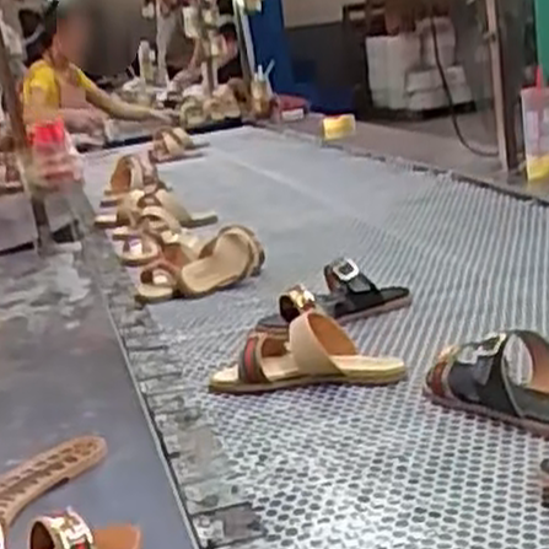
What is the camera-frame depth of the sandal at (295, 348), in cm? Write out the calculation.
Edges: (208, 381), (407, 368)
True size parallel to the image plane ~ 23.5 cm
Size in pixels = sqrt((407 - 208)**2 + (381 - 368)**2) = 199 px
Focal length ~ 980 px
Distance = focal length * true size / size in pixels = 980 * 23.5 / 199 = 115.7 cm
